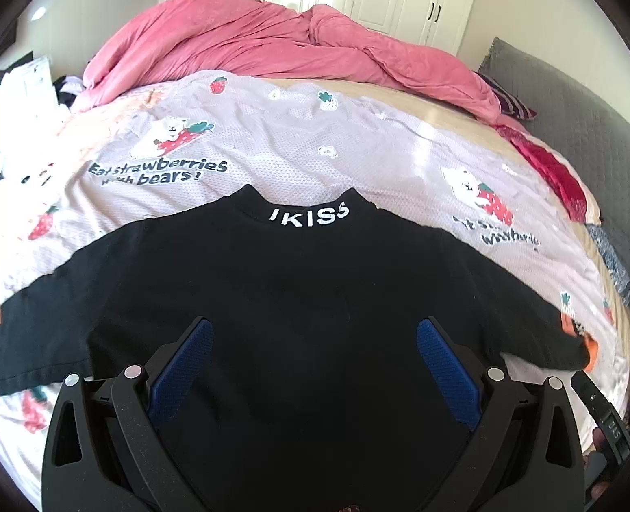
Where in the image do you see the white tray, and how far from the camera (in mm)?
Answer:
I don't see a white tray.
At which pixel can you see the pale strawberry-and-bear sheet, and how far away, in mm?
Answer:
(281,131), 389mm
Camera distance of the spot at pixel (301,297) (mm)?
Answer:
About 224mm
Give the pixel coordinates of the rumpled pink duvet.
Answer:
(272,41)
